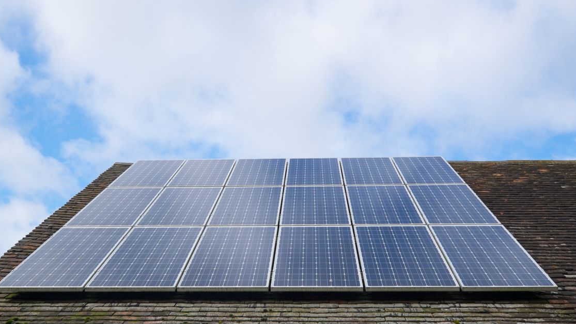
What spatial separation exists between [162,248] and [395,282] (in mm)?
4540

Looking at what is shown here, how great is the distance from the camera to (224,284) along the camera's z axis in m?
7.09

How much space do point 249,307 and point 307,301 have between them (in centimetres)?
98

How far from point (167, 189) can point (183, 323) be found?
483 cm

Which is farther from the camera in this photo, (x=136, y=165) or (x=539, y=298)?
(x=136, y=165)

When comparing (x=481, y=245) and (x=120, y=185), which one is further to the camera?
(x=120, y=185)

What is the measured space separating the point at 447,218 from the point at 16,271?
8849 mm

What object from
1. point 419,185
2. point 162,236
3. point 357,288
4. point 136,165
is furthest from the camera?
point 136,165

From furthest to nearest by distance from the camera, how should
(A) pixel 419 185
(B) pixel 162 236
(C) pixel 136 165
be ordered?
(C) pixel 136 165, (A) pixel 419 185, (B) pixel 162 236

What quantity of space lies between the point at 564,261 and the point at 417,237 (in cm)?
288

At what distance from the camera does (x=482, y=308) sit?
6.74 m

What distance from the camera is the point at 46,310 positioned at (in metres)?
7.04

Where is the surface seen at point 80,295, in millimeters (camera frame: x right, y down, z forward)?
(-3795, 2437, 7348)

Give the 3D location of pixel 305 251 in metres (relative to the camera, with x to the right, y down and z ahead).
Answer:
(0.33, 1.71, 7.76)

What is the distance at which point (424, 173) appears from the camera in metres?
11.2

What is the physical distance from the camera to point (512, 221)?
9.66m

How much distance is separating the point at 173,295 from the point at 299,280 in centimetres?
230

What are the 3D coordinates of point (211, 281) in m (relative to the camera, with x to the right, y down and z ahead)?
(-1.36, 2.13, 7.17)

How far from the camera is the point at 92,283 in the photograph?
24.0ft

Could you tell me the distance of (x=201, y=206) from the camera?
9627 millimetres

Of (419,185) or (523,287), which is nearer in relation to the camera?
(523,287)

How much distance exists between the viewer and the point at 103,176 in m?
13.0

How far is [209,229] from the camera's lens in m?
8.70
